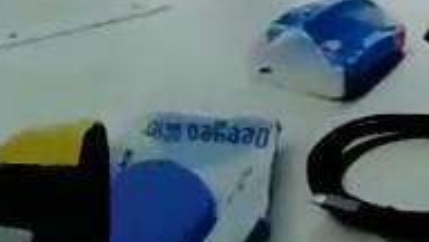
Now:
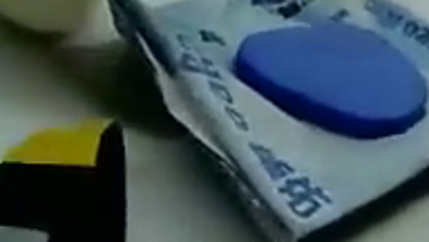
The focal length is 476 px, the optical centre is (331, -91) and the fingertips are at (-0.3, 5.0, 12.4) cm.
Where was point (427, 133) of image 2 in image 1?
[216, 241]
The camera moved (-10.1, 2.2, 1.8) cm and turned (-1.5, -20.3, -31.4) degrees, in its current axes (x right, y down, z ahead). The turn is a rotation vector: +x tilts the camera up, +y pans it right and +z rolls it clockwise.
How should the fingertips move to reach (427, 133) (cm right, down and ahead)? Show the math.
Same point in image 1: (216, 241)
Lens distortion: too large to triangulate
Depth by eye ≈ 18.3 cm
Right of the camera ≈ 4.1 cm
Down from the camera ≈ 9.5 cm
From the fingertips = (right, down, depth) - fingertips = (4.1, 9.5, 18.3) - (-0.3, 5.0, 12.4) = (4.4, 4.5, 5.9) cm
Between the fingers? no
